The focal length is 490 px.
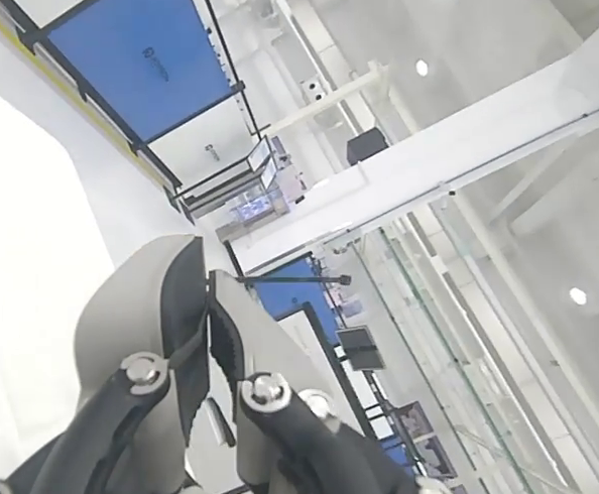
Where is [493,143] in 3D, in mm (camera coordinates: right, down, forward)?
(1194, -648, 3267)

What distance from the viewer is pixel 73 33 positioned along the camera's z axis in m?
2.259

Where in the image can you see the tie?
(191, 341)

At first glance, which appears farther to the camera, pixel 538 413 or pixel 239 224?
pixel 538 413

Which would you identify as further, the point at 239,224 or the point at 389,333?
the point at 389,333

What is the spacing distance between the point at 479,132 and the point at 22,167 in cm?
321.1

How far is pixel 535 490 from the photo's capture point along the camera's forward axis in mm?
4909

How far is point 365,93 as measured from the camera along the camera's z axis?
15.983 ft

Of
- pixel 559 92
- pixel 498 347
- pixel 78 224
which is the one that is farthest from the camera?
pixel 498 347

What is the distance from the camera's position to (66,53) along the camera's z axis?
2.337 meters

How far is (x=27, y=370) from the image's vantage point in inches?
13.84

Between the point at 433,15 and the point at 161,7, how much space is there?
8.336 ft

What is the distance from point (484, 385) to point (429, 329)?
2.429ft

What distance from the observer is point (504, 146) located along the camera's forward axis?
10.662ft

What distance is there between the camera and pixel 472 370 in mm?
5055

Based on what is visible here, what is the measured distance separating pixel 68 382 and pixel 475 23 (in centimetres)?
405.9

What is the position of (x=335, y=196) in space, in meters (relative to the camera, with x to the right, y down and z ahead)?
(0.253, -0.377, 3.635)

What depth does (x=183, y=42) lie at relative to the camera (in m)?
2.631
